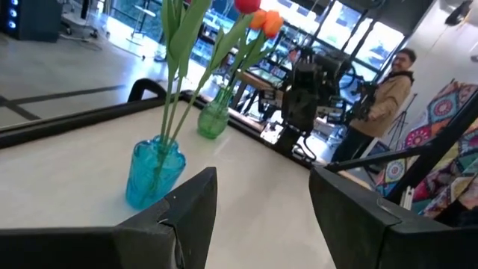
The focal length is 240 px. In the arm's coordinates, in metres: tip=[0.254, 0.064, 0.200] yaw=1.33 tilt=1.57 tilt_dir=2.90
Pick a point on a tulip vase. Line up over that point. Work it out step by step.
Tulip vase: pixel (153, 172)
Spot straight below the gripper: below the picture
Offset right in the picture ≈ -0.069 m
Offset up in the picture ≈ 0.172 m
Picture right, in the arm's axes = (cos(yaw), sin(yaw)) = (cos(1.33), sin(1.33)) = (0.238, 0.971)
Picture up, in the arm's axes = (-sin(yaw), cos(yaw)) = (-0.971, 0.238)
Move = offset right · picture right + offset up · picture up = -0.069 · (0.238, 0.971) + 0.172 · (-0.971, 0.238) = (-0.183, -0.026) m
New position = tip + move = (0.254, 0.064) + (-0.183, -0.026) = (0.071, 0.038) m
Distance to move = √((-0.183)² + (-0.026)²) = 0.185 m
Lined up before the move (within 0.02 m)? 0.185 ≥ 0.02, so no
